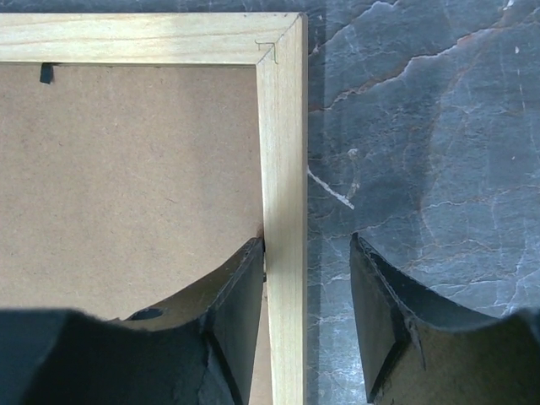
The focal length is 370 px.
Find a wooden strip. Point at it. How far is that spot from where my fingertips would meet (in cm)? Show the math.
Where the fingertips would meet: at (307, 245), depth ≈ 15.0 cm
Wooden strip: at (282, 73), depth ≈ 12.7 cm
Forward = object depth - fingertip depth = 12.7 - 15.0 = -2.3 cm
Right of the fingertips ≈ -0.9 cm
Down from the fingertips ≈ -6.2 cm
Straight-line distance = √(forward² + right² + down²) = √((-2.3)² + (-0.9)² + (-6.2)²) = 6.7 cm
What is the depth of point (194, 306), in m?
0.079
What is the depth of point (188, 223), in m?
0.155
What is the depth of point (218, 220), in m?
0.153
